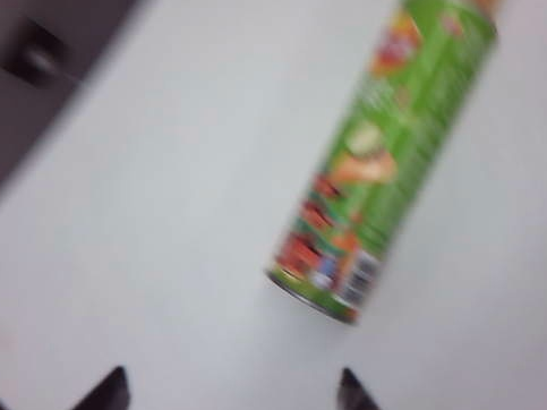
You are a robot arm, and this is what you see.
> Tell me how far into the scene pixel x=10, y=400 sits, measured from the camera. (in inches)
Estimated at 16.9 in.
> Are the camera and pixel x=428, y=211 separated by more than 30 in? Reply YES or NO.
NO
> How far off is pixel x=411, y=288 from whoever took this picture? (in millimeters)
I'd estimate 368 mm.
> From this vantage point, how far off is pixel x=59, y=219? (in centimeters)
Somewhere near 43.7 cm.
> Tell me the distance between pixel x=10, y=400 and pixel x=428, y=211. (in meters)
roughly 0.364 m
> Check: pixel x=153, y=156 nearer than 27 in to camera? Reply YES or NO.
YES
